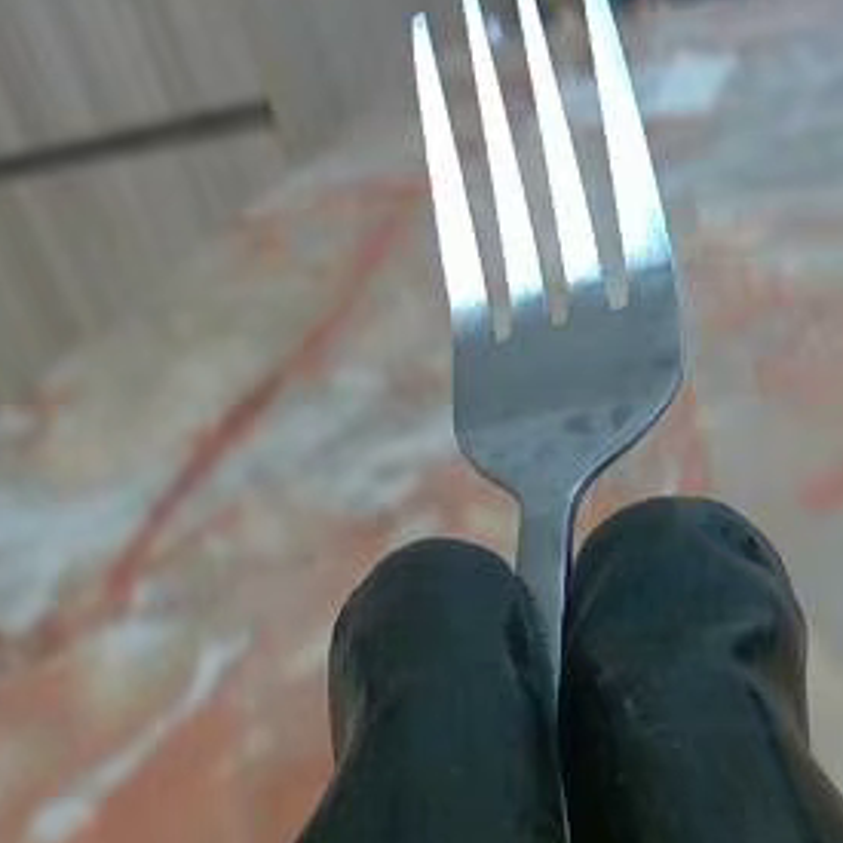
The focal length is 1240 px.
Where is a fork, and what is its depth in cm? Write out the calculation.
Location: (556, 390)
Edge pixels: (454, 340), (680, 315)
Apparent span = sqrt((680 - 454)^2 + (340 - 315)^2) = 227 px
True span: about 2.4 cm
Depth = focal length * true span / apparent span = 1240 * 2.4 / 227 = 13.1 cm
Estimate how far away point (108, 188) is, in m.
1.05
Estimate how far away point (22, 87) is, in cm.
101.6
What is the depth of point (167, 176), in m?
1.02
